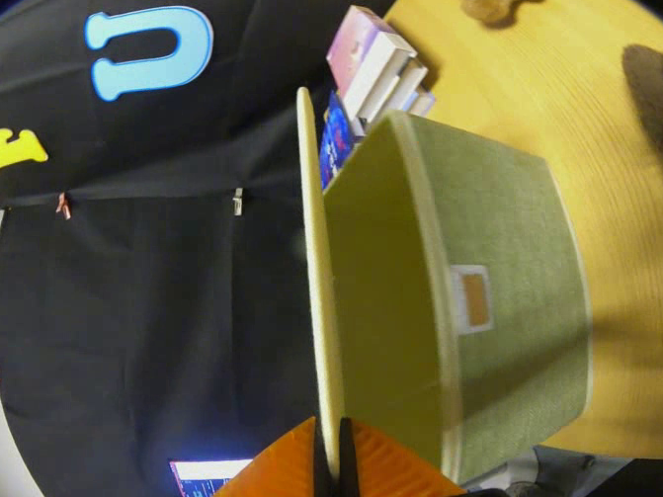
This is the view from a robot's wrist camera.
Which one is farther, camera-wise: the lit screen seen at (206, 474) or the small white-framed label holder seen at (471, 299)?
the lit screen
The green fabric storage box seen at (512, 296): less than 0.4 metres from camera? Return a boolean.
true
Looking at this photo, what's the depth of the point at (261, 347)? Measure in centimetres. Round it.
approx. 96 centimetres
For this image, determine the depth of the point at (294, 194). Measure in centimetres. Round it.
approx. 107 centimetres
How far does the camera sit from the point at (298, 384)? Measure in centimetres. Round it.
approx. 95 centimetres
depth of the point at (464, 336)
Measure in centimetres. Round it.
approx. 15 centimetres
